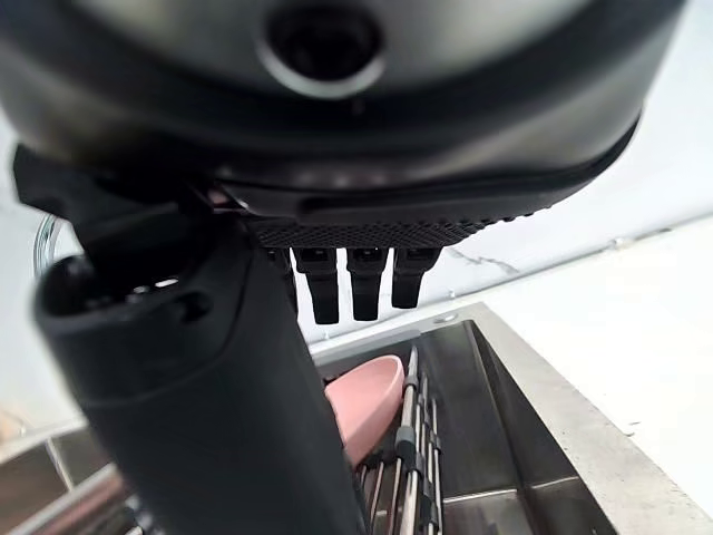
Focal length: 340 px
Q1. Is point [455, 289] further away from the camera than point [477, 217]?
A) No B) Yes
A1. B

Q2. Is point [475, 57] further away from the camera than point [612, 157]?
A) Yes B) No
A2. B

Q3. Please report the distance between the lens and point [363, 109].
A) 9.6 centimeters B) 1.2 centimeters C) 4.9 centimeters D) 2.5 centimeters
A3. C

